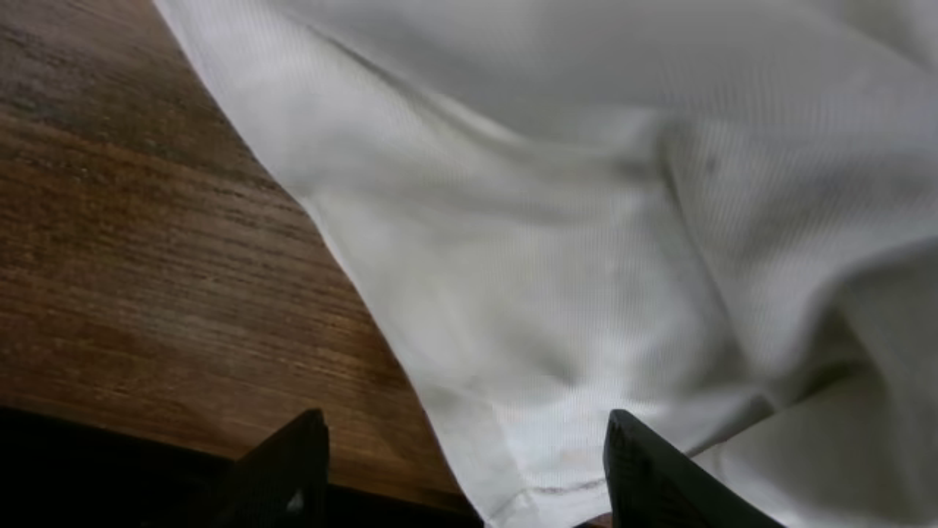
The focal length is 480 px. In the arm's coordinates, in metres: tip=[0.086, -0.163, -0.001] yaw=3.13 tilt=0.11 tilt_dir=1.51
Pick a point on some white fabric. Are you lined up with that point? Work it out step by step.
White fabric: at (613, 182)
Spot straight below the gripper: (466, 381)
Error right in the picture ≈ 0.024 m
Error up in the picture ≈ 0.048 m
Picture right, in the arm's axes = (cos(yaw), sin(yaw)) = (cos(3.13), sin(3.13)) = (-1.000, 0.012)
Picture up, in the arm's axes = (-sin(yaw), cos(yaw)) = (-0.012, -1.000)
Move = error right · picture right + error up · picture up = 0.024 · (-1.000, 0.012) + 0.048 · (-0.012, -1.000) = (-0.025, -0.048) m
Target = tip + move = (0.086, -0.163) + (-0.025, -0.048) = (0.061, -0.211) m
Length of the move = √((-0.025)² + (-0.048)²) = 0.054 m
Lined up (within 0.02 m)? 0.054 ≥ 0.02, so no
